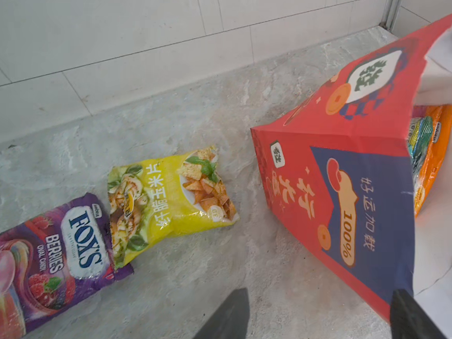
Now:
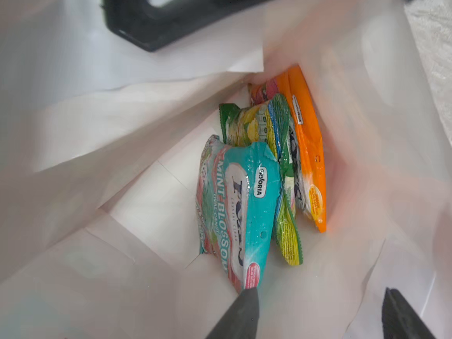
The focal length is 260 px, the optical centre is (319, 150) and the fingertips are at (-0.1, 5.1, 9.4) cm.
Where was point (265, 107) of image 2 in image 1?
[416, 120]
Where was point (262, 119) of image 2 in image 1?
[411, 126]
